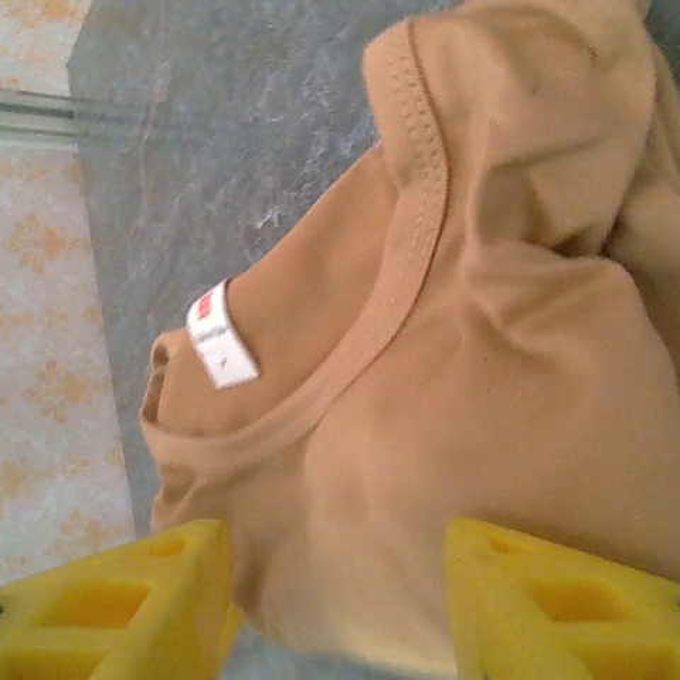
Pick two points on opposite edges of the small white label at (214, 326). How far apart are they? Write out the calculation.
Real size ≈ 3.3 cm
Edge pixels: (202, 294), (236, 385)
Apparent size = √((236 − 202)² + (385 − 294)²) = 97 px
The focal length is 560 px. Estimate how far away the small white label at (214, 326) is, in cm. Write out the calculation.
Distance from the camera = focal length × real size / apparent size = 560 × 3.3 / 97 = 19.1 cm
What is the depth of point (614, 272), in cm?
9.6
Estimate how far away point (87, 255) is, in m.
0.546
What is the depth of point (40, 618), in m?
0.062
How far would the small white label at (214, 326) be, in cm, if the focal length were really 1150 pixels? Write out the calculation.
Distance from the camera = focal length × real size / apparent size = 1150 × 3.3 / 97 = 39.1 cm
